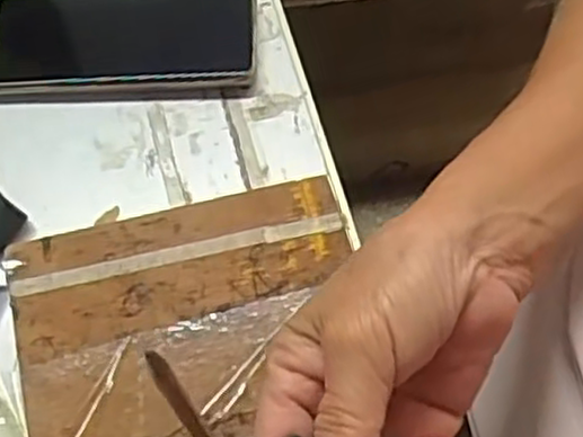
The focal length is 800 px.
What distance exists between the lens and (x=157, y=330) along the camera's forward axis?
40.8cm

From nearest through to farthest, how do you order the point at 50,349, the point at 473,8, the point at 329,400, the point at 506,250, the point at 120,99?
the point at 329,400 → the point at 506,250 → the point at 50,349 → the point at 120,99 → the point at 473,8

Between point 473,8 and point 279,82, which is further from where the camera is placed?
point 473,8

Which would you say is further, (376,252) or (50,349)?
(50,349)

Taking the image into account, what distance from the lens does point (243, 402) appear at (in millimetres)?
391

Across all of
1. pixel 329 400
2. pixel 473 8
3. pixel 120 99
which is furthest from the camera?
pixel 473 8

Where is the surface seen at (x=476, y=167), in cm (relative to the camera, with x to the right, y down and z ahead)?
(6.9, -1.9, 29.9)

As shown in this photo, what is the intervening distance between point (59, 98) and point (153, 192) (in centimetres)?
8.8

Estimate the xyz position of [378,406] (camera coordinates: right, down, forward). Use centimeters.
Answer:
(2.8, 6.0, 25.8)

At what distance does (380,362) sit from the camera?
0.258 meters

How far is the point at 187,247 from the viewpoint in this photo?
43.0 cm

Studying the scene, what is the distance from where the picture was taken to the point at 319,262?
1.402 feet

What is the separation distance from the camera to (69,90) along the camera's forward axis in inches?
19.10

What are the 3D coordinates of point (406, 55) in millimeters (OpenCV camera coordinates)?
(147, -208, 1029)

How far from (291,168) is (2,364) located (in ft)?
0.622

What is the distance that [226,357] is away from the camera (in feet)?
1.325

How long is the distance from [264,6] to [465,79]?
0.651 meters

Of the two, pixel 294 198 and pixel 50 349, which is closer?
pixel 50 349

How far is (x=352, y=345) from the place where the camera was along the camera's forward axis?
25.9cm

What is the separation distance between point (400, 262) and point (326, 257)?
0.520ft

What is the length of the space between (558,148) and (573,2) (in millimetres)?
83

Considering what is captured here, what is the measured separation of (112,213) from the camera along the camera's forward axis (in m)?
0.453

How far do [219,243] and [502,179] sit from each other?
0.593 ft
